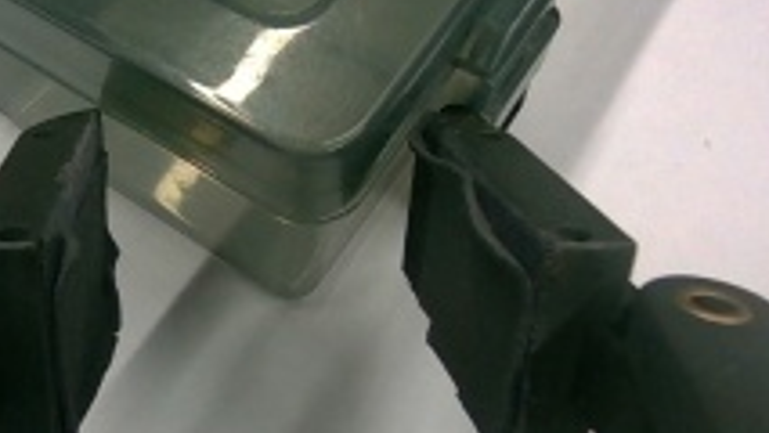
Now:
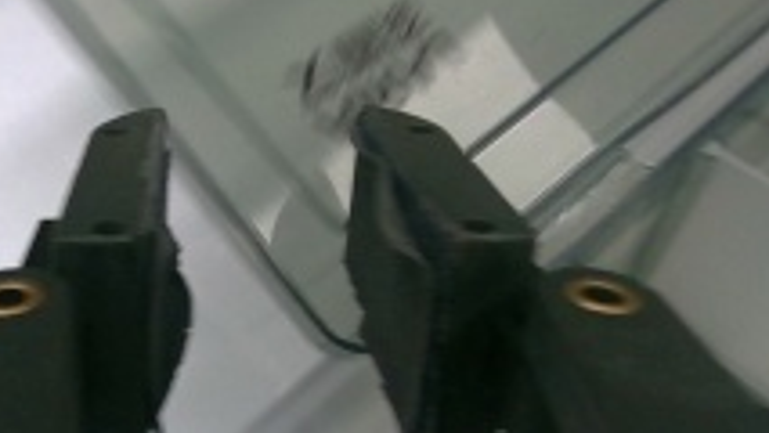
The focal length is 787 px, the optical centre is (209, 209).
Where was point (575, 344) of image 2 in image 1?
on the gripper
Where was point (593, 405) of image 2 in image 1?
on the gripper
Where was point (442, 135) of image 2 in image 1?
on the gripper
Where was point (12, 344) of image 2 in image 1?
on the gripper
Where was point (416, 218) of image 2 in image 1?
on the gripper
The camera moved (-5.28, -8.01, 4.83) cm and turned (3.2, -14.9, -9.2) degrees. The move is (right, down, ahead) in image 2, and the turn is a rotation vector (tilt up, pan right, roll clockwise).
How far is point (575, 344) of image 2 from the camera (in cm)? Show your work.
Same point in image 1: it moves with the camera, so can't triangulate
Estimated depth ≈ 6.8 cm
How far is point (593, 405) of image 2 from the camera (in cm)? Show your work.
Same point in image 1: it moves with the camera, so can't triangulate
Estimated depth ≈ 6.2 cm
